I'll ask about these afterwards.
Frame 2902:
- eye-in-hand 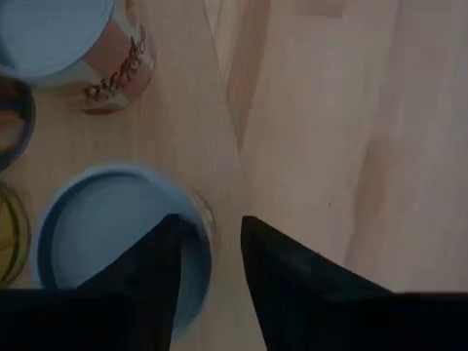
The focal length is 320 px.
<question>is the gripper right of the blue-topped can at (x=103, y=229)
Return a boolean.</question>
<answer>true</answer>
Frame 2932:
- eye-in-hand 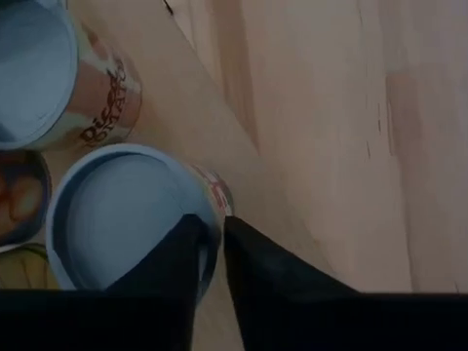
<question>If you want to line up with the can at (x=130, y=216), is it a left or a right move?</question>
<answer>left</answer>
